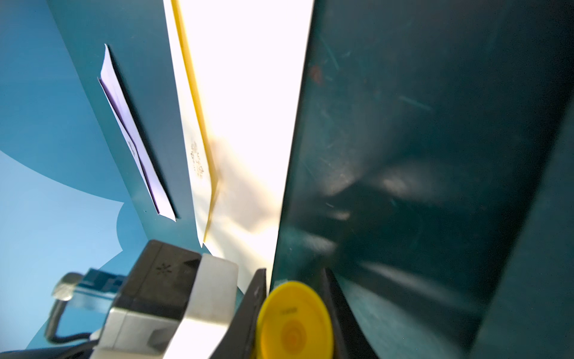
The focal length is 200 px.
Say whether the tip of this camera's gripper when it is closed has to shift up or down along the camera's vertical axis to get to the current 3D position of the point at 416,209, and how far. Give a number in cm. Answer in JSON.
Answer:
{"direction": "up", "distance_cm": 3.8}

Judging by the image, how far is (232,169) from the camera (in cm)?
13.3

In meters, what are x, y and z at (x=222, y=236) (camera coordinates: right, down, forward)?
(-0.059, 0.058, 0.183)

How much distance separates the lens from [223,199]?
0.510 ft

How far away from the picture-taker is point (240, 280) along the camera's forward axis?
0.187m

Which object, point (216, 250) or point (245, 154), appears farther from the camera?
point (216, 250)

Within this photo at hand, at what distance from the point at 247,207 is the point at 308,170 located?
6.1 cm

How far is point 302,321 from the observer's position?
7.1 cm

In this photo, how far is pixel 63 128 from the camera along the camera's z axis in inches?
18.81

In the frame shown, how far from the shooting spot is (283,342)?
0.068m

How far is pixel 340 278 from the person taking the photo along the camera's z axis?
100mm

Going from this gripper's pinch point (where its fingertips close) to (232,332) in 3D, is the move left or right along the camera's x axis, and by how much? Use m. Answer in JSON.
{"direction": "left", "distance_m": 0.023}

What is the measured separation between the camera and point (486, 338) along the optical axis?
64 mm

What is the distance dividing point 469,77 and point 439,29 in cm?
1.3

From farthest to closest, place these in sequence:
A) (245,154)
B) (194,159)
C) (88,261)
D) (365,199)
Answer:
(88,261)
(194,159)
(245,154)
(365,199)

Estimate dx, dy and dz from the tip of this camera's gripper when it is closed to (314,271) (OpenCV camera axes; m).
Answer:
(0.010, 0.003, 0.018)

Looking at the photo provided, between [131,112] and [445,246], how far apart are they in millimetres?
340

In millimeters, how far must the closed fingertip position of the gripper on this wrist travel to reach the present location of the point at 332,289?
18

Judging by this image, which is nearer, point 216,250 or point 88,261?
point 216,250

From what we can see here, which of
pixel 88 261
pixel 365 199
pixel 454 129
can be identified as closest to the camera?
pixel 454 129

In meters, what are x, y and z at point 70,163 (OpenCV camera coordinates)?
(-0.529, -0.008, 0.486)

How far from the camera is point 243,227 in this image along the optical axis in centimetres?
14.8

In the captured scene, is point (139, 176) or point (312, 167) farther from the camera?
point (139, 176)

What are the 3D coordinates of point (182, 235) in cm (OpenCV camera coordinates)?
(-15.6, 9.4, 29.8)

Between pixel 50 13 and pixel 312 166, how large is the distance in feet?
2.417

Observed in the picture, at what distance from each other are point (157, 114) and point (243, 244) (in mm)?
146
